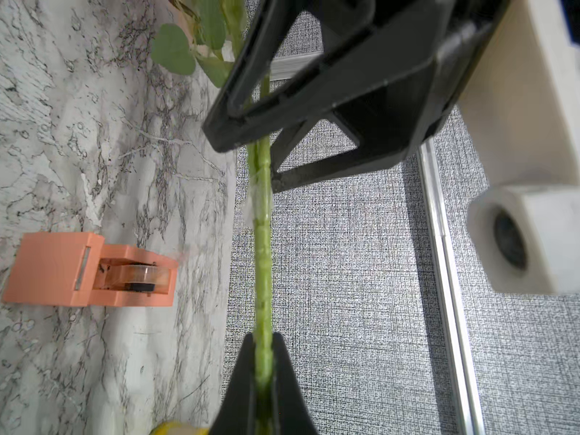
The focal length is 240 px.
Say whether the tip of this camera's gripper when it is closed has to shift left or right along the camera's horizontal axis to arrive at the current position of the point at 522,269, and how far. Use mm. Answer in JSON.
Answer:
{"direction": "right", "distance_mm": 78}

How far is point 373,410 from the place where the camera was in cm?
49.4

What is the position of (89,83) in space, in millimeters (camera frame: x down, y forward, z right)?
(-117, 204, -187)

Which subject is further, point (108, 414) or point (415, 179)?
point (415, 179)

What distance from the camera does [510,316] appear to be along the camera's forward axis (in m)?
0.514

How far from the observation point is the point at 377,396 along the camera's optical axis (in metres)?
0.500

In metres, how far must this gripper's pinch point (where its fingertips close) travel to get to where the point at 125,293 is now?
0.146

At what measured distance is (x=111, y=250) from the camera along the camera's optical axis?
0.180 metres

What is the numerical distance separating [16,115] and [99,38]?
11.8 centimetres

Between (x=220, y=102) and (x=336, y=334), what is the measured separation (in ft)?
1.761

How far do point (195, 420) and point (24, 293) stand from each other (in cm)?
37.2

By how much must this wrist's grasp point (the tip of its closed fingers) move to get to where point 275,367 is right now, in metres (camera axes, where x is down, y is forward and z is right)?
(-0.006, -0.021, 0.005)

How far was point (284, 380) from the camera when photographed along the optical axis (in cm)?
7.0

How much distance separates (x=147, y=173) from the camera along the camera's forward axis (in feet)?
0.935

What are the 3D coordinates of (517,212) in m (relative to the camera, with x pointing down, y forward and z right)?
(-0.001, 0.076, 0.063)

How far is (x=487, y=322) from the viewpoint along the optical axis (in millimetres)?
514

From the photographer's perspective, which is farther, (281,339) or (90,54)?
(90,54)

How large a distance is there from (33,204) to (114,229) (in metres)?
0.076

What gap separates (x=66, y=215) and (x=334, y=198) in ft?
1.795

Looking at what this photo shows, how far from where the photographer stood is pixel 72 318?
188mm

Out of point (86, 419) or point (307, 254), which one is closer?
point (86, 419)

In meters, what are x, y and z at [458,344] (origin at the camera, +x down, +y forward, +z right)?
(0.219, 0.495, 0.309)

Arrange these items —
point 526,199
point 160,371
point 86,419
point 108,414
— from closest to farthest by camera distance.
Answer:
point 526,199
point 86,419
point 108,414
point 160,371

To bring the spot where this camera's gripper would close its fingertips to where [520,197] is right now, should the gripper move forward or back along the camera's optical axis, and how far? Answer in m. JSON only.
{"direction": "back", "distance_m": 0.022}

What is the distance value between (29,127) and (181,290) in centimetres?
26.2

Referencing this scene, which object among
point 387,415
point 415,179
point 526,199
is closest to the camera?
point 526,199

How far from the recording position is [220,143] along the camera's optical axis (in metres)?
0.095
